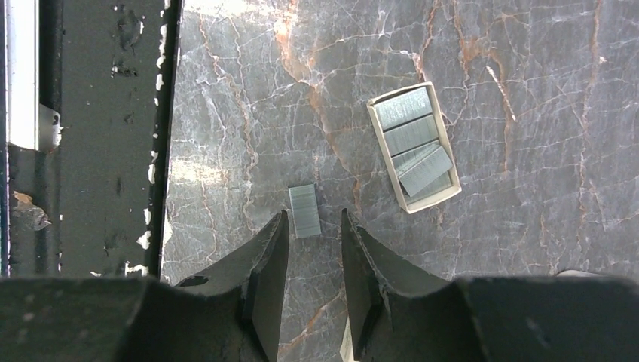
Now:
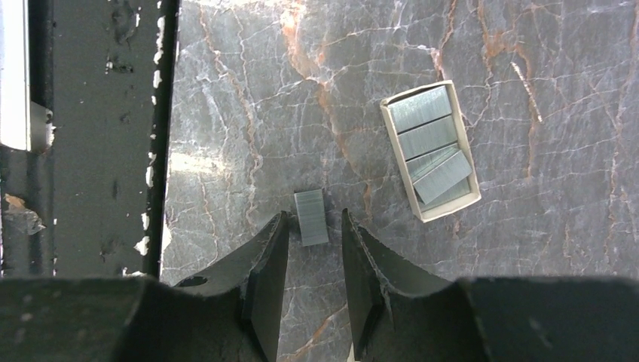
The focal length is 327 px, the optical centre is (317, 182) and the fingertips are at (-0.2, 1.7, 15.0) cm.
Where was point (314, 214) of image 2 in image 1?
[307, 207]
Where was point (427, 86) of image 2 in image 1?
[409, 87]
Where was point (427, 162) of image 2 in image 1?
[411, 158]
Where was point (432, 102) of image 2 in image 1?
[414, 102]
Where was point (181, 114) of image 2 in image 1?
[182, 114]
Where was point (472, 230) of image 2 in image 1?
[454, 222]
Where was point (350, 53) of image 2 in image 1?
[338, 58]
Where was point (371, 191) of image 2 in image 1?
[360, 185]
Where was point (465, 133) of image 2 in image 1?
[445, 131]
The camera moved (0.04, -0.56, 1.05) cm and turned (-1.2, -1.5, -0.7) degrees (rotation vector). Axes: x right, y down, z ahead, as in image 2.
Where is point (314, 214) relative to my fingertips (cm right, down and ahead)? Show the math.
Same point in image 1: (307, 207)
Lens distortion: small
With the camera's turn undone = (307, 207) rotated by (1.2, 1.5, 0.7) degrees = (315, 200)
Disparity in y = 200 − 214 = -14 px
Pixels from centre = 200 − 182 = 18 px
Depth = (focal length × move down − pixels from centre × move ahead) / disparity = (327 × (-0.56) − 18 × 1.05) / (-14) = (-183.12 − 18.9) / (-14) = -202.02 / (-14) = 14.4 cm
Right of the camera = (x − centre x) × depth / focal length = (314 − 317) × 14.4 / 327 = -0.1 cm
Down from the camera = (y − centre y) × depth / focal length = (214 − 182) × 14.4 / 327 = 1.4 cm
Offset = (right, down, depth) − fingertips = (-0.1, 1.4, 14.4) − (-0.2, 1.7, 15.0) = (0.1, -0.3, -0.6) cm
If I closed now, would that point be between the fingertips? yes
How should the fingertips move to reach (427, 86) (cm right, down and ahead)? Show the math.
Same point in image 1: (409, 87)
Lens distortion: small
With the camera's turn undone = (409, 87) rotated by (1.2, 1.5, 0.7) degrees = (420, 80)
Disparity in x = 420 − 427 = -7 px, too small to triangulate
Depth ≈ 13.3 cm
Right of the camera = (x − centre x) × depth / focal length = (427 − 317) × 13.3 / 327 = 4.5 cm
Down from the camera = (y − centre y) × depth / focal length = (86 − 182) × 13.3 / 327 = -3.9 cm
Offset = (right, down, depth) − fingertips = (4.5, -3.9, 13.3) − (-0.2, 1.7, 15.0) = (4.7, -5.6, -1.7) cm
If I closed now, would that point be between the fingertips? no
